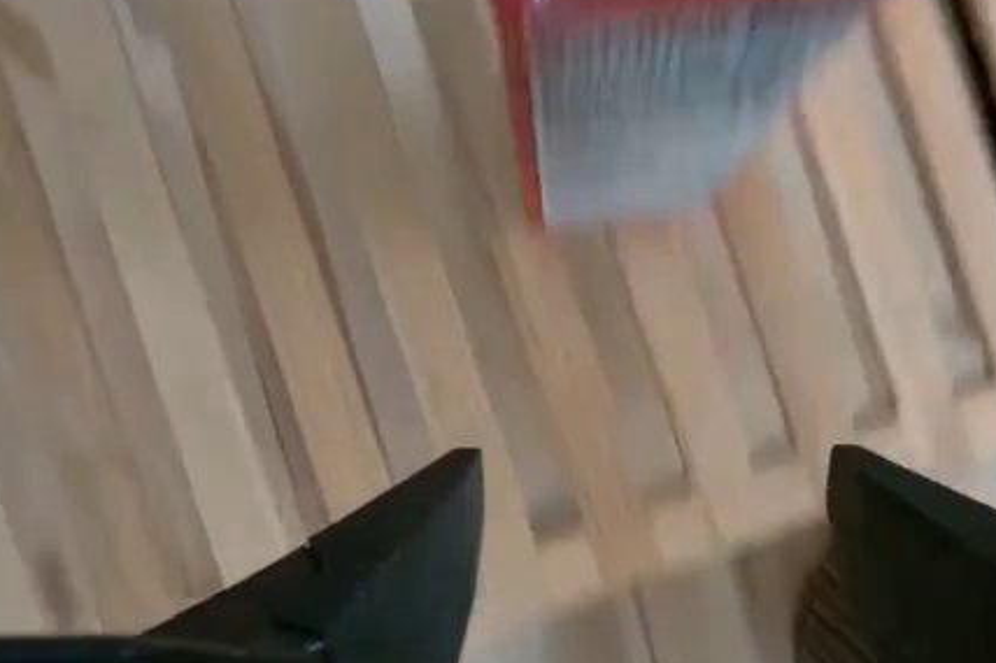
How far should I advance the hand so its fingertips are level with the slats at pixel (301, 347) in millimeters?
66
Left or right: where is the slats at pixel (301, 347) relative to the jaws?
left
